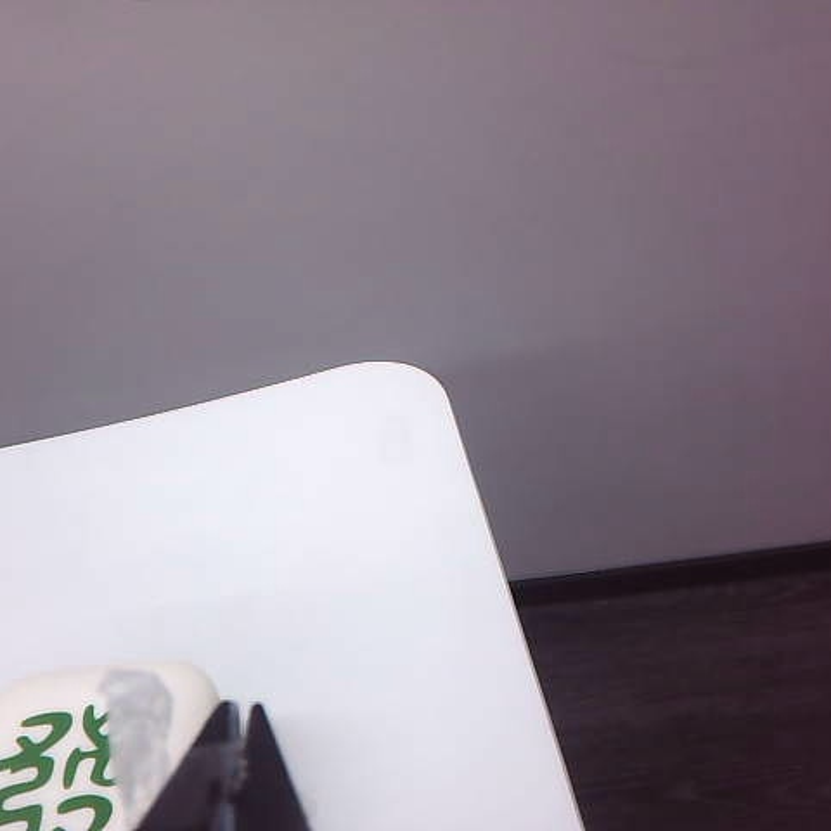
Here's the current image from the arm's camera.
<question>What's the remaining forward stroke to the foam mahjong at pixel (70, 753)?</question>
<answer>That'd be 5.1 inches.</answer>
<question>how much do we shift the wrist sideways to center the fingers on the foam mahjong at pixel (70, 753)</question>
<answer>Probably 3.5 inches to the left.</answer>
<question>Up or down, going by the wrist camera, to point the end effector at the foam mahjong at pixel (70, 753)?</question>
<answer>Down.</answer>
